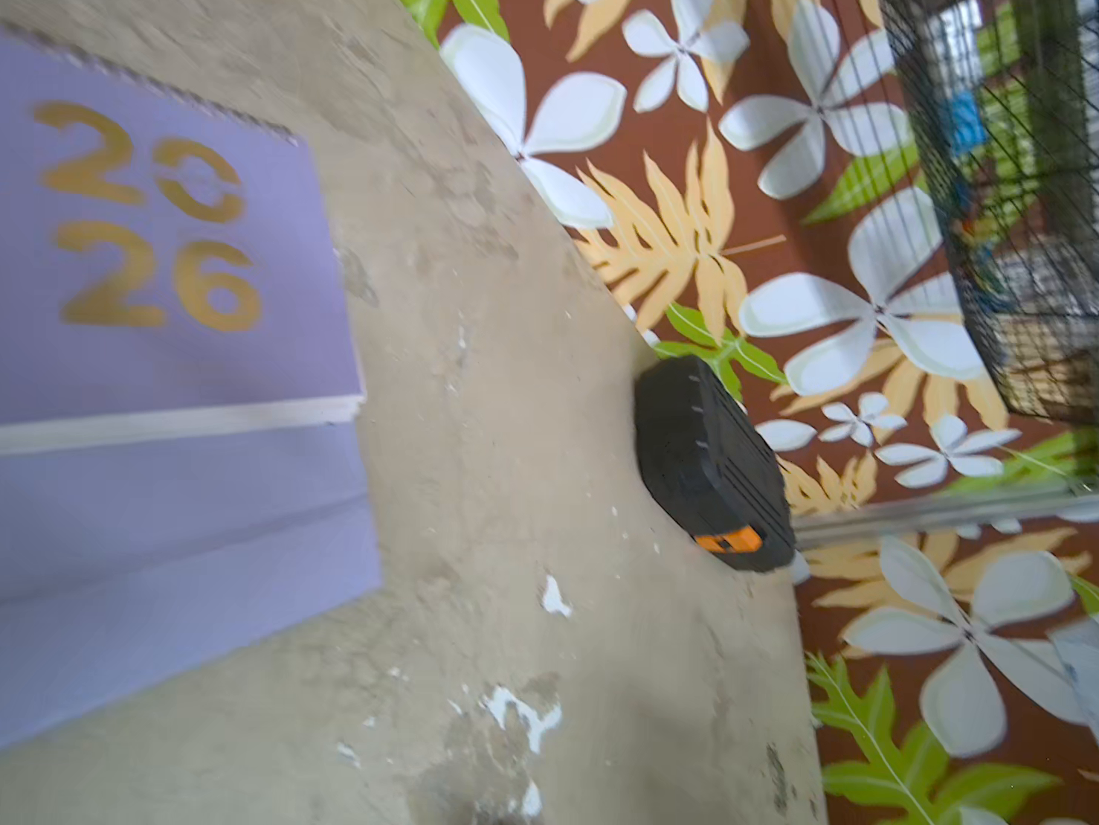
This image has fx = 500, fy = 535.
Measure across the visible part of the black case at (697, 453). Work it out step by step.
Real size ≈ 23.7 cm
Edge pixels: (642, 375), (778, 567)
Size in the image = √((778 − 642)² + (567 − 375)²) = 235 px
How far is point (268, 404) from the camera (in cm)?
20.0
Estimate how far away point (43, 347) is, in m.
0.149
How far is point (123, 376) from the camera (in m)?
0.163
